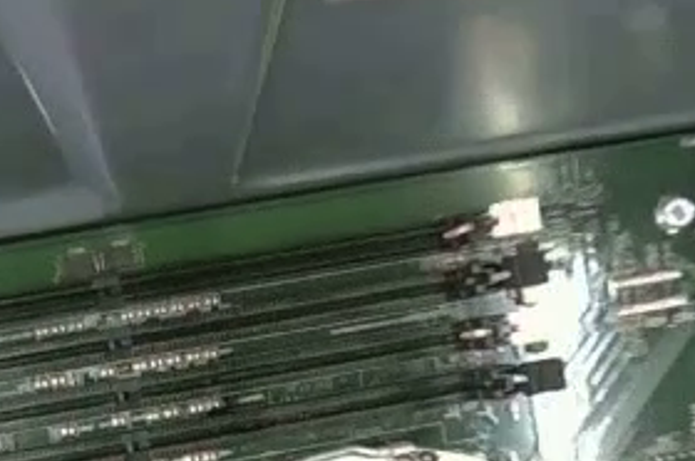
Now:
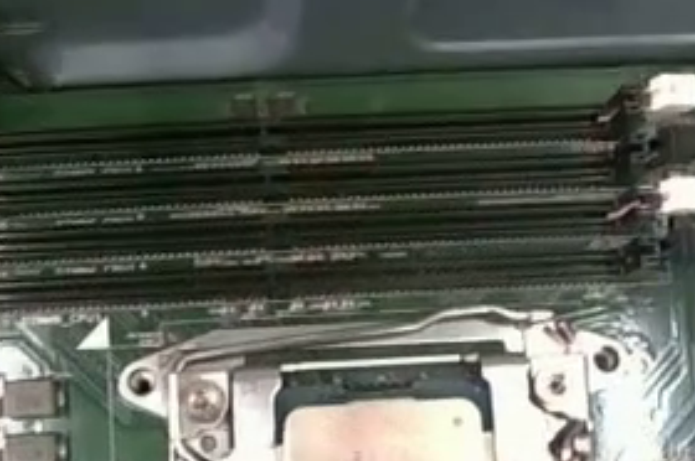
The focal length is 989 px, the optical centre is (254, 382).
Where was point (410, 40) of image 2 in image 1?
[242, 182]
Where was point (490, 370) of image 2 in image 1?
out of view
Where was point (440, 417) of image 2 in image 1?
out of view
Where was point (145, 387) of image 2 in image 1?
out of view
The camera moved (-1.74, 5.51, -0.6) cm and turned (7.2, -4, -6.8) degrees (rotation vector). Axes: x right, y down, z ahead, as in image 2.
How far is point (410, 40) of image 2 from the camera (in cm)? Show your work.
In image 1: (242, 182)
Lens distortion: small
With the camera's turn undone = (242, 182) rotated by (-7.2, 4, 6.8) degrees = (327, 312)
Disparity in y = 312 − 40 = 272 px
Pixels from centre = 312 − 382 = -70 px
Depth = (focal length × move down − pixels from centre × move ahead) / disparity = (989 × 5.51 − (-70) × (-0.6)) / 272 = (5449.39 − 42) / 272 = 5407.39 / 272 = 19.9 cm
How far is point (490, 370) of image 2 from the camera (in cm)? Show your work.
In image 1: out of view, so can't triangulate
Estimated depth ≈ 19.4 cm
